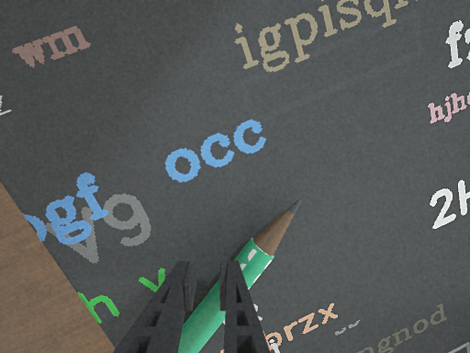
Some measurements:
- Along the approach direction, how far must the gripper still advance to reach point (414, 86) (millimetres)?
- 28 mm
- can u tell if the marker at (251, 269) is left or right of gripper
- right
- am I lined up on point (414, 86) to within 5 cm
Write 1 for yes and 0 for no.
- 0
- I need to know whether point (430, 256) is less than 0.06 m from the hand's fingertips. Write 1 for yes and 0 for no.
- 0
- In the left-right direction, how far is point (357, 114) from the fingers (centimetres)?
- right by 5.8 cm
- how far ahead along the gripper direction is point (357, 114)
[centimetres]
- 2.3 cm
